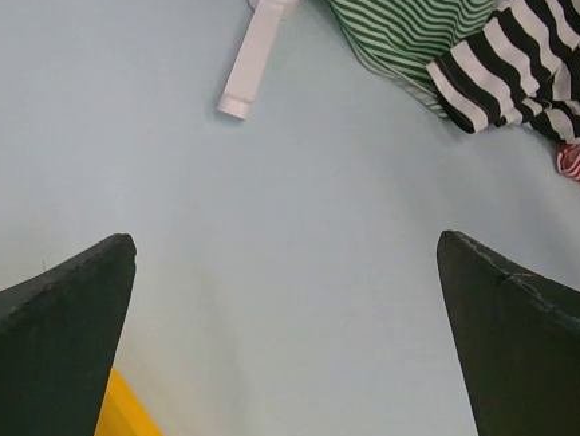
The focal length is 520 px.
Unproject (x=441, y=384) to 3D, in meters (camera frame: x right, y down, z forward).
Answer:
(0.122, 0.134, 0.431)

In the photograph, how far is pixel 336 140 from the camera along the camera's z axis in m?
0.513

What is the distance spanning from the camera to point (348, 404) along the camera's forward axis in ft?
1.341

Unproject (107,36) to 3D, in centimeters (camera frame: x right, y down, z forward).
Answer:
(-18.1, -18.0, 50.8)

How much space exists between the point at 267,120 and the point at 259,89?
38mm

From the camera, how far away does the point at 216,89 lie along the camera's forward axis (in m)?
0.508

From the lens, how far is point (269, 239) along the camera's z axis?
0.452 meters

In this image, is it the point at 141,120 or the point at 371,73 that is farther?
the point at 371,73

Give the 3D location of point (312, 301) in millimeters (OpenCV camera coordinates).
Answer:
(19, 68, 437)

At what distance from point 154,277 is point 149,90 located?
0.607 feet

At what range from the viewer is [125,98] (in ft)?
1.582

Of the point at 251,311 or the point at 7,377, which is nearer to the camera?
the point at 7,377

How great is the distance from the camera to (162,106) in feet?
1.596

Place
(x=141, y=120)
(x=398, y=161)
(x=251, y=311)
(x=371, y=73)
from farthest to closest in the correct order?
(x=371, y=73) → (x=398, y=161) → (x=141, y=120) → (x=251, y=311)

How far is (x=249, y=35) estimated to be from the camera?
528 mm

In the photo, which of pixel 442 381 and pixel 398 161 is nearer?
pixel 442 381

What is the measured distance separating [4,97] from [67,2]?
130 mm

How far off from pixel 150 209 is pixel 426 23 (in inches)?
12.94

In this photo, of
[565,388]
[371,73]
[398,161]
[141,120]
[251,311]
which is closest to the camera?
[565,388]

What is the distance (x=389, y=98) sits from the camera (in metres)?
0.551

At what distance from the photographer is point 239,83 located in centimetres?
49.5

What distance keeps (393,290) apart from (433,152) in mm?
160

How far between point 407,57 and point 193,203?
281 millimetres
